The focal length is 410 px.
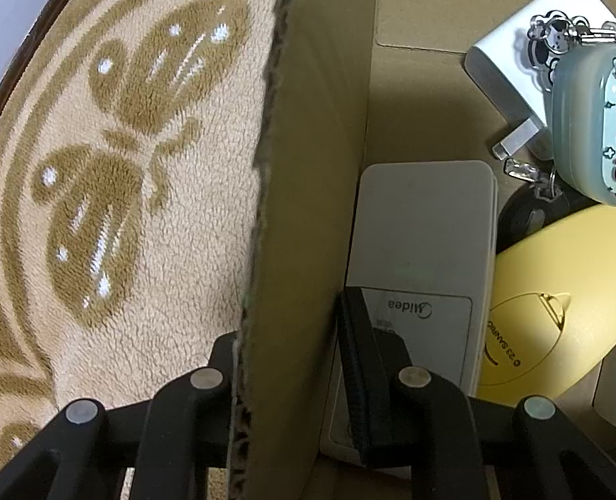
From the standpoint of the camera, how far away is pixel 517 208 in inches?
5.24

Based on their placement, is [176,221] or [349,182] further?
[176,221]

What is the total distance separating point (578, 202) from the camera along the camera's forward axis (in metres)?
0.123

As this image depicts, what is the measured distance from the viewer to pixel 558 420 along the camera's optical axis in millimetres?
65

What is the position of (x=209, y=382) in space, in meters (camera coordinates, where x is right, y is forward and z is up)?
(-0.020, 0.080, -0.028)

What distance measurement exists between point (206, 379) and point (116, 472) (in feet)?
0.093

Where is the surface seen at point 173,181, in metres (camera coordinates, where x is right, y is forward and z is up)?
(-0.065, 0.188, 0.032)

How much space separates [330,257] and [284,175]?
46 mm

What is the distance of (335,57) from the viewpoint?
83 millimetres

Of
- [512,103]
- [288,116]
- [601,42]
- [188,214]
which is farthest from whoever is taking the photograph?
[188,214]

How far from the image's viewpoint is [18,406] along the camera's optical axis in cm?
20.4

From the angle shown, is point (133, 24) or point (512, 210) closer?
point (512, 210)

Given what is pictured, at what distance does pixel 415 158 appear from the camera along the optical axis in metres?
0.152

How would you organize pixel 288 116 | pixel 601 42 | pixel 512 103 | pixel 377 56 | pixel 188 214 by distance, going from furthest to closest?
1. pixel 188 214
2. pixel 377 56
3. pixel 512 103
4. pixel 601 42
5. pixel 288 116

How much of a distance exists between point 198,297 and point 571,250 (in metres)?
0.150

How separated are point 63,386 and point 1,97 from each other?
96.1cm

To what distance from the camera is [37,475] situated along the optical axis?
0.173 feet

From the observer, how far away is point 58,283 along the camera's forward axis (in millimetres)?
202

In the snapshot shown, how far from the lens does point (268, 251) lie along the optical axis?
59mm

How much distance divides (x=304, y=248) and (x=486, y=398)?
0.298 ft

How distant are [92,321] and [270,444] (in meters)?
0.161

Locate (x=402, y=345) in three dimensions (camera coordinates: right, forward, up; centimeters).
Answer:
(2.3, 9.8, -2.4)

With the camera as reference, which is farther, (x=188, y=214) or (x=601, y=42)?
(x=188, y=214)
